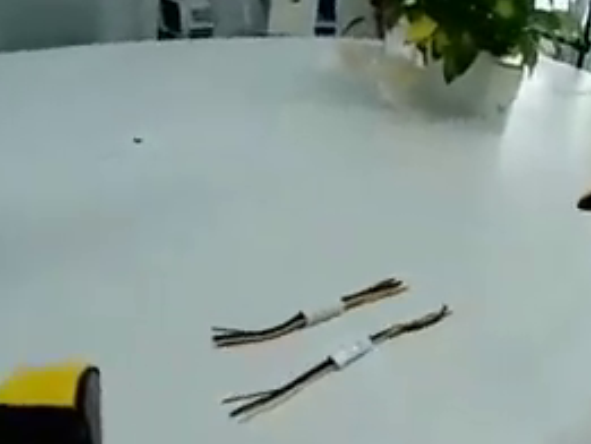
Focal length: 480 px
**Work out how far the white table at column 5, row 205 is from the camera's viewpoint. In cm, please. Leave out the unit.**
41.0

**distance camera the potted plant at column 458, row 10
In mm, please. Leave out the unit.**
701

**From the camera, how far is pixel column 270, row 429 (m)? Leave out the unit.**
0.257

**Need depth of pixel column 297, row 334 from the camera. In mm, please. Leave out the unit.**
328

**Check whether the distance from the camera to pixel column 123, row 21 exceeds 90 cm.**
Yes.

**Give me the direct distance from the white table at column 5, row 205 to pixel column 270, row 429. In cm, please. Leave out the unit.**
33.6

